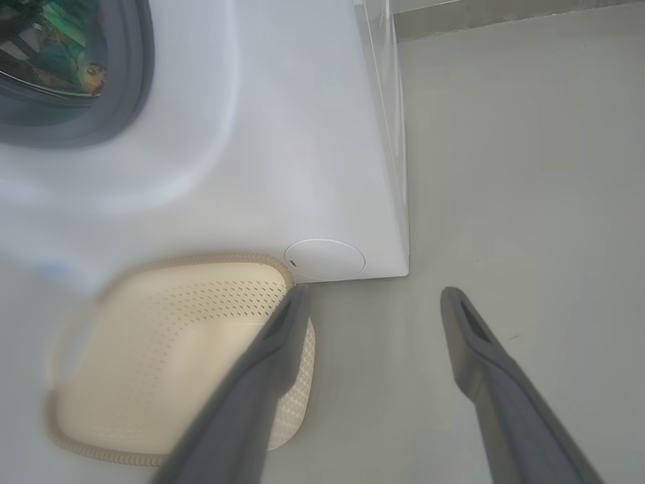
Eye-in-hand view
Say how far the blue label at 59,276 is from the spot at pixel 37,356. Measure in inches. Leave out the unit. 6.6
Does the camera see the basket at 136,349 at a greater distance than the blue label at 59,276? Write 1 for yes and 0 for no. 0
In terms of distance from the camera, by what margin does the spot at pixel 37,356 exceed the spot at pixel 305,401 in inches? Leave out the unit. 9.0
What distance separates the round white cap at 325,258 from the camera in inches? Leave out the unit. 16.8
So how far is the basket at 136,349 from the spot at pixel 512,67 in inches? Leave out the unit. 35.1
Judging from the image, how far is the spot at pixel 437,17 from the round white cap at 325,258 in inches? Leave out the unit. 29.9
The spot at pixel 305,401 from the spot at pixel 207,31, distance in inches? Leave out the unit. 14.4
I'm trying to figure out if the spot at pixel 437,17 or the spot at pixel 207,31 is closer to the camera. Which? spot at pixel 207,31
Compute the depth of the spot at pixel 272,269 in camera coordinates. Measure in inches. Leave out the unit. 15.7
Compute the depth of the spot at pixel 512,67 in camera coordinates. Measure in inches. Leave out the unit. 26.7
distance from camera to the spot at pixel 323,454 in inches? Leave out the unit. 14.3
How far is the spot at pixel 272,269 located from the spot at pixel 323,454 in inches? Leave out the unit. 8.5
